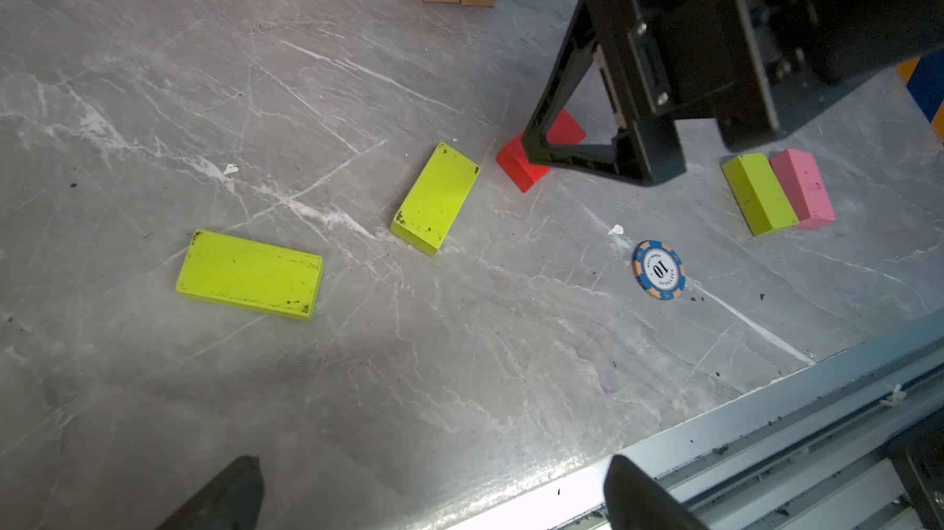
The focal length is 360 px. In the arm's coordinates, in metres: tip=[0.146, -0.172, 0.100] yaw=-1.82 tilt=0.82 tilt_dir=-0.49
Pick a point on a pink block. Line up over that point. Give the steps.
Pink block: at (796, 169)
Going straight down, the gripper lands at: (384, 442)
Offset right in the image ~ 0.328 m
Offset up in the image ~ 0.187 m
Image right, in the arm's axes = (cos(yaw), sin(yaw)) = (cos(-1.82), sin(-1.82)) = (-0.247, -0.969)
Image up, in the arm's axes = (-sin(yaw), cos(yaw)) = (0.969, -0.247)
Move = offset right * image right + offset up * image up = 0.328 * (-0.247, -0.969) + 0.187 * (0.969, -0.247) = (0.100, -0.364) m
Target = tip + move = (0.146, -0.172) + (0.100, -0.364) = (0.246, -0.536) m
Distance to move = sqrt(0.100**2 + (-0.364)**2) = 0.377 m
Lined up already (within 0.02 m)? 0.377 >= 0.02, so no
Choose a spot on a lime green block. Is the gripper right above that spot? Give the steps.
Lime green block: at (236, 272)
Going straight down, the gripper lands at: (384, 442)
Offset right in the image ~ -0.075 m
Offset up in the image ~ 0.073 m
Image right, in the arm's axes = (cos(yaw), sin(yaw)) = (cos(-1.82), sin(-1.82)) = (-0.247, -0.969)
Image up, in the arm's axes = (-sin(yaw), cos(yaw)) = (0.969, -0.247)
Move = offset right * image right + offset up * image up = -0.075 * (-0.247, -0.969) + 0.073 * (0.969, -0.247) = (0.089, 0.055) m
Target = tip + move = (0.146, -0.172) + (0.089, 0.055) = (0.235, -0.117) m
Distance to move = sqrt(0.089**2 + 0.055**2) = 0.105 m
Lined up (within 0.02 m)? 0.105 >= 0.02, so no
